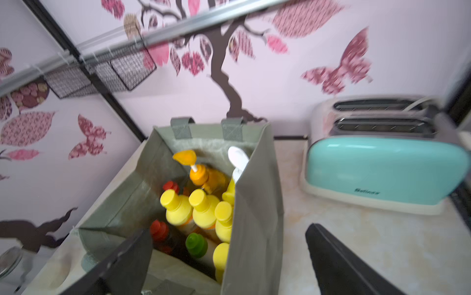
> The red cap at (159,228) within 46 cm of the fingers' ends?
Yep
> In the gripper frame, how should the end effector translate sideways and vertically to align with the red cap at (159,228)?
13.3 cm to the left and 18.5 cm down
